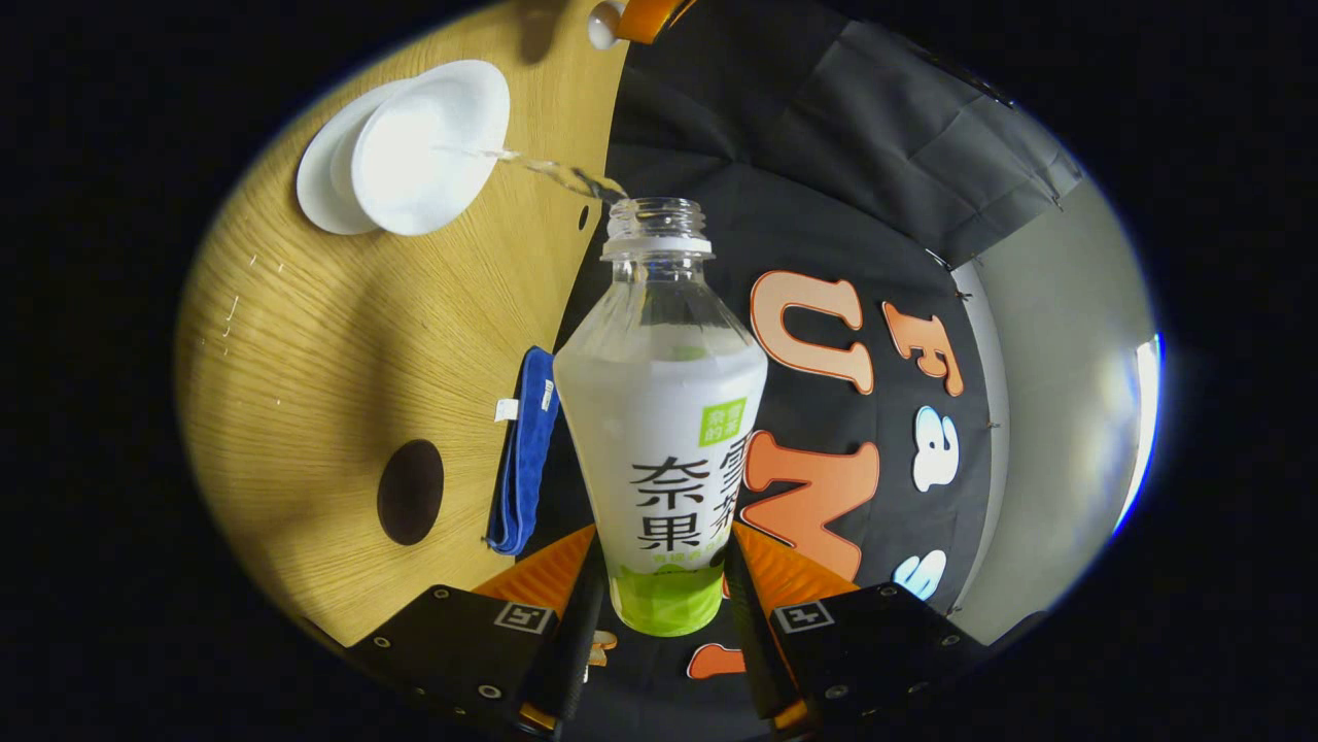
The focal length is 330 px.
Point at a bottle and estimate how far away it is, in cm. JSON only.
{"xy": [661, 364], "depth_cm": 7.1}
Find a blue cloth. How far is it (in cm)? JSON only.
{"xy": [538, 395], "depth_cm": 46.9}
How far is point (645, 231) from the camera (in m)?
0.077
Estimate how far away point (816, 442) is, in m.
0.533
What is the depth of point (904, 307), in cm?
71.6
